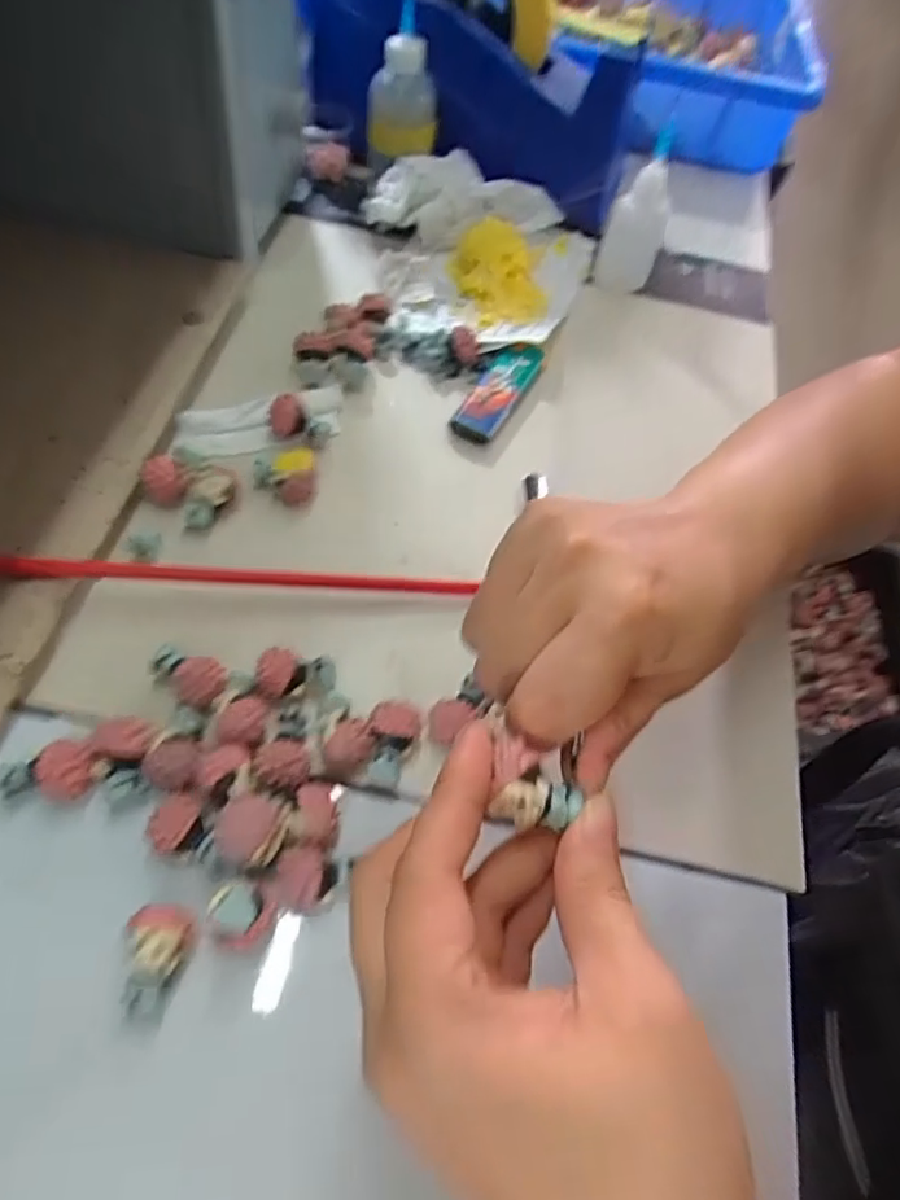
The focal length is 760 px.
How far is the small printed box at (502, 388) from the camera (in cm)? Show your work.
Opposite edges: (528, 345), (467, 441)
Actual size: about 5.9 cm
Apparent size = sqrt((528 - 467)^2 + (441 - 345)^2) = 114 px
Distance from the camera = focal length * actual size / apparent size = 760 * 5.9 / 114 = 39.3 cm
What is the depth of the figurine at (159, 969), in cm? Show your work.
Opposite edges: (158, 903), (155, 1020)
Actual size: about 3.5 cm
Apparent size = sqrt((158 - 155)^2 + (1020 - 903)^2) = 117 px
Distance from the camera = focal length * actual size / apparent size = 760 * 3.5 / 117 = 22.7 cm
